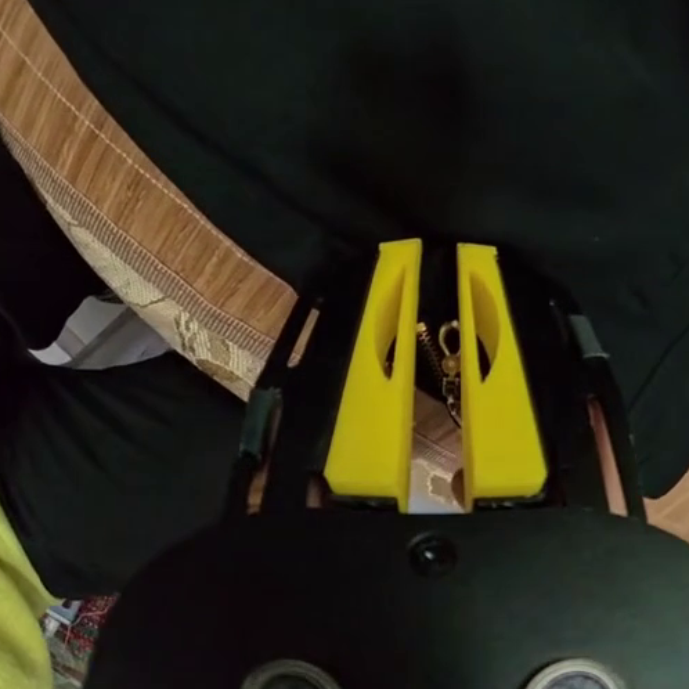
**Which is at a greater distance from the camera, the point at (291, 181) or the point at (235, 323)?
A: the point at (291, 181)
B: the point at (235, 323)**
B

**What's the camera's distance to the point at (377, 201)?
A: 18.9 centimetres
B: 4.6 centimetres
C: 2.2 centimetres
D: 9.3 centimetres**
A

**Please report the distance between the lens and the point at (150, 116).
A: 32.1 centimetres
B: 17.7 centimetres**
B

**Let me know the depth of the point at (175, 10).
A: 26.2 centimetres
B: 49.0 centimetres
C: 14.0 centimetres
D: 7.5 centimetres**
C

